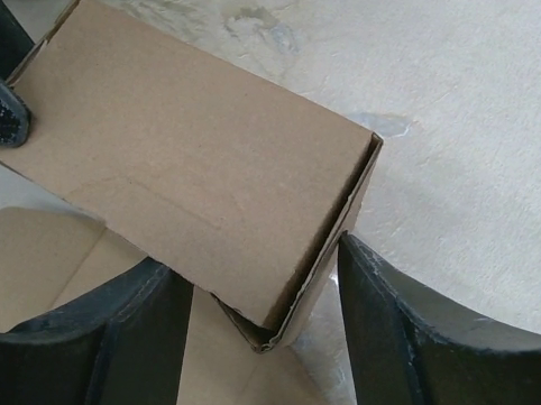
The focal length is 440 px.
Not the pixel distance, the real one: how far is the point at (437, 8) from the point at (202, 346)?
21.6 cm.
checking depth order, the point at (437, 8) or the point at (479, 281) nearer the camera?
The point at (479, 281).
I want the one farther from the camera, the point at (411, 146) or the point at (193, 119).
The point at (411, 146).
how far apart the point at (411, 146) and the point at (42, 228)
19.2 cm.
